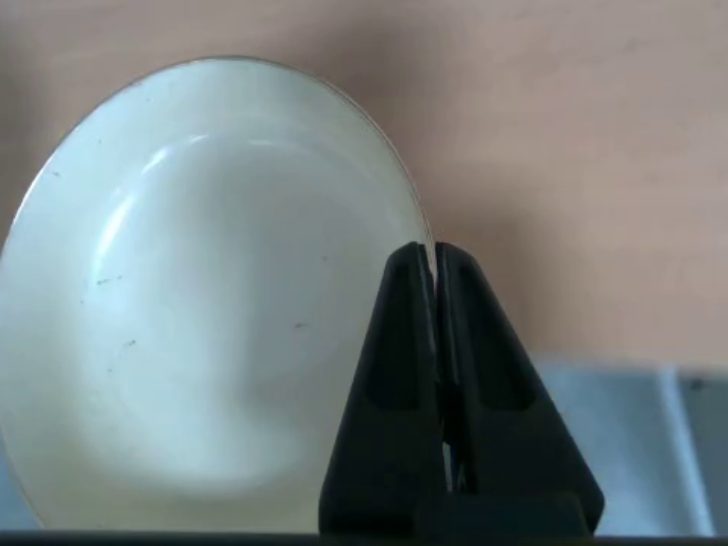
how far away is pixel <147, 481> from the camera in this shot
Answer:
164 millimeters
which is nearer, pixel <548, 252> or pixel <111, 490>
Answer:
pixel <111, 490>
distance camera pixel <470, 103>
Answer:
220 millimeters
Along the viewing direction, how far away is pixel <683, 197>?
Answer:
177 millimeters
How far is pixel <17, 59> from me, looking through this camera?
Answer:
352 millimeters
How far does the camera sit from pixel <516, 200>?
Answer:
198 millimeters
